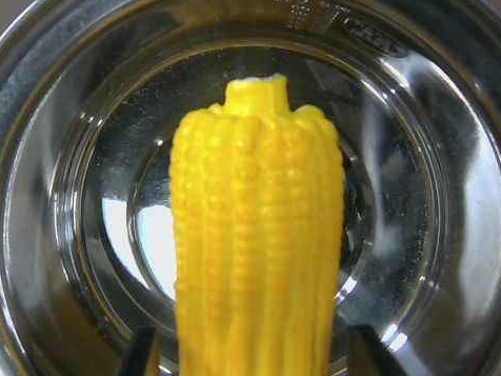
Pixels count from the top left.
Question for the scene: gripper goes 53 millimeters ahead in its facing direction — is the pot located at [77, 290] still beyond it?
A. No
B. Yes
B.
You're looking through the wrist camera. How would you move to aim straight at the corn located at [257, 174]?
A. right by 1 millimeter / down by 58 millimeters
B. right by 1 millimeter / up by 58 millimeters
B.
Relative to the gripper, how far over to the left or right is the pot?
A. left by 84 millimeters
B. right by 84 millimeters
A.
